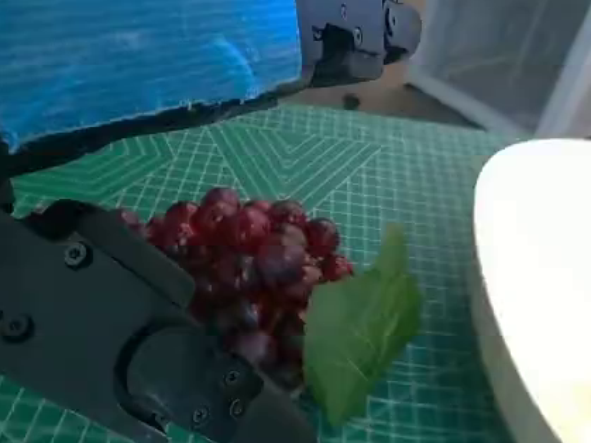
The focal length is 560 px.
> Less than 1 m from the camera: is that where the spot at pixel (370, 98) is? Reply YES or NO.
NO
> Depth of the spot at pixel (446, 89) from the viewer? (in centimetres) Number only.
231.4
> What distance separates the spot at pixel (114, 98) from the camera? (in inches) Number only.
2.4
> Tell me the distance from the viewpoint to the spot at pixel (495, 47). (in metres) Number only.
2.034
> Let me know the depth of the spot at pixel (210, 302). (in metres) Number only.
0.213
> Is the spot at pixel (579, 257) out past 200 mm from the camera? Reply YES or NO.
YES
